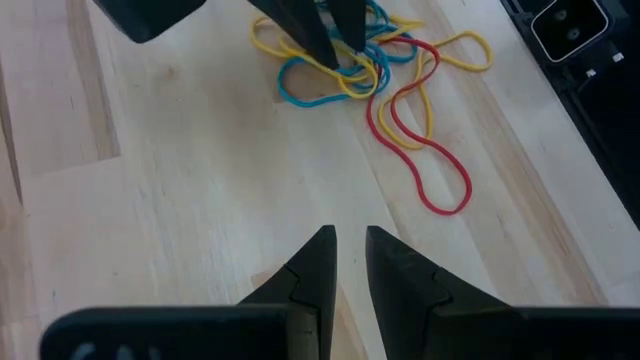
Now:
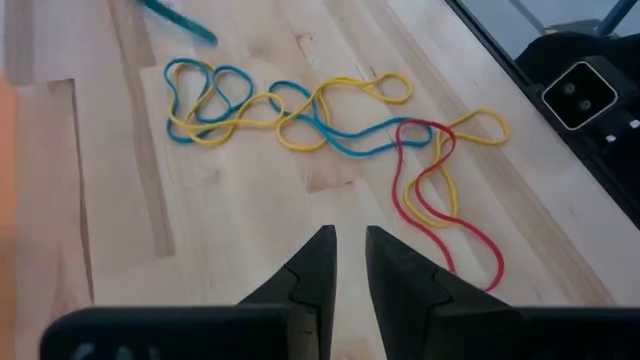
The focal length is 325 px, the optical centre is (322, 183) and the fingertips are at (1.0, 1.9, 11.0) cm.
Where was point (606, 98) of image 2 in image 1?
[597, 26]
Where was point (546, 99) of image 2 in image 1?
[534, 26]
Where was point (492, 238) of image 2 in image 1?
[462, 162]
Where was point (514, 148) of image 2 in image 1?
[494, 77]
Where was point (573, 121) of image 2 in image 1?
[557, 52]
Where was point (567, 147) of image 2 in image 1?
[547, 81]
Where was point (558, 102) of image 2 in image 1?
[546, 30]
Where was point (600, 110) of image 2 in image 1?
[587, 40]
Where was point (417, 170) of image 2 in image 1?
[394, 88]
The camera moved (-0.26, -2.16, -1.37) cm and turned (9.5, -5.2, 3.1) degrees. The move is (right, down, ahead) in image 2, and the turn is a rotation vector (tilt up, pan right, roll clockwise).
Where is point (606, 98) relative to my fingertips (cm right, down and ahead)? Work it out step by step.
Match in image 1: (597, 26)
Lens distortion: small
Corrected for the turn = (597, 26) rotated by (-9.5, 5.2, -3.1) degrees = (622, 63)
Parallax in y = 63 - 98 = -35 px
Pixels from centre = 63 - 183 = -120 px
Depth = (focal length · move down - pixels from centre · move ahead) / parallax = (325 · (-2.16) - (-120) · (-1.37)) / (-35) = (-702 - 164.4) / (-35) = -866.4 / (-35) = 24.8 cm
Right of the camera ≈ 22.0 cm
Down from the camera ≈ -6.5 cm
Offset = (right, down, depth) - fingertips = (22.0, -6.5, 24.8) - (1.0, 1.9, 11.0) = (21.0, -8.4, 13.8) cm
Between the fingers? no
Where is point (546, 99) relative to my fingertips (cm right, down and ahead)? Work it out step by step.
Match in image 1: (534, 26)
Lens distortion: small
Corrected for the turn = (534, 26) rotated by (-9.5, 5.2, -3.1) degrees = (555, 69)
Parallax in y = 69 - 99 = -30 px
Pixels from centre = 69 - 183 = -114 px
Depth = (focal length · move down - pixels from centre · move ahead) / parallax = (325 · (-2.16) - (-114) · (-1.37)) / (-30) = (-702 - 156.18) / (-30) = -858.18 / (-30) = 28.6 cm
Right of the camera ≈ 19.9 cm
Down from the camera ≈ -7.5 cm
Offset = (right, down, depth) - fingertips = (19.9, -7.5, 28.6) - (1.0, 1.9, 11.0) = (18.9, -9.4, 17.6) cm
Between the fingers? no
